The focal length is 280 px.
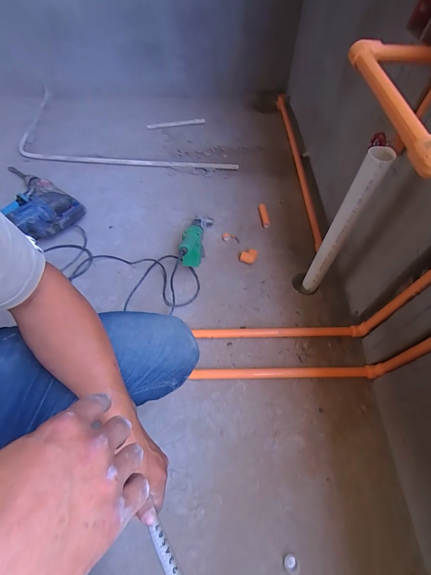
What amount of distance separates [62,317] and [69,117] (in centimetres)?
158.4

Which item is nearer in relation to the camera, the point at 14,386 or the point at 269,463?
the point at 14,386

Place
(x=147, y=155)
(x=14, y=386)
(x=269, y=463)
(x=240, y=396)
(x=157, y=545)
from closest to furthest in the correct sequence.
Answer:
(x=157, y=545), (x=14, y=386), (x=269, y=463), (x=240, y=396), (x=147, y=155)

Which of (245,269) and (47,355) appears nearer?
(47,355)

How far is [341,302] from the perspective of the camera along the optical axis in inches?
34.91

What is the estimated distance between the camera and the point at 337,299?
35.07 inches

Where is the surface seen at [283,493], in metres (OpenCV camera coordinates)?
(0.151, 0.459, 0.618)

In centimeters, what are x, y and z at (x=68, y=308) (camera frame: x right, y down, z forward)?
(-20.0, 2.9, 37.8)

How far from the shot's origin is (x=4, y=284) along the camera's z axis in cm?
29.7

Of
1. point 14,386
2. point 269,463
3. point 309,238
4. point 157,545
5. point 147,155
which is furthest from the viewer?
point 147,155

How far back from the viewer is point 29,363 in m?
0.426

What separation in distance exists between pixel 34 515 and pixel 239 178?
1.250m

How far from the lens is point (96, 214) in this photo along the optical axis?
1.117 metres

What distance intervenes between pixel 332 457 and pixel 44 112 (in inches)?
78.56

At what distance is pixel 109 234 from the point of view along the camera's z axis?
104.7 centimetres

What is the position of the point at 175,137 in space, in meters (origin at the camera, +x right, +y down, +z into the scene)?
(-0.199, -0.744, 1.376)

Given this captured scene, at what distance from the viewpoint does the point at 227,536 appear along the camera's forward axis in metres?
0.580

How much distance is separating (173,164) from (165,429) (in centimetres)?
105.7

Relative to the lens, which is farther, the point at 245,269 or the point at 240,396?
the point at 245,269

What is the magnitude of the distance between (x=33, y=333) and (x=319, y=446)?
658mm

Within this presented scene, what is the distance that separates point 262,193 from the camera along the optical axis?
1.141m

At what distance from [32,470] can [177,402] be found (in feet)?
1.929

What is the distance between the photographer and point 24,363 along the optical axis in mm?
424
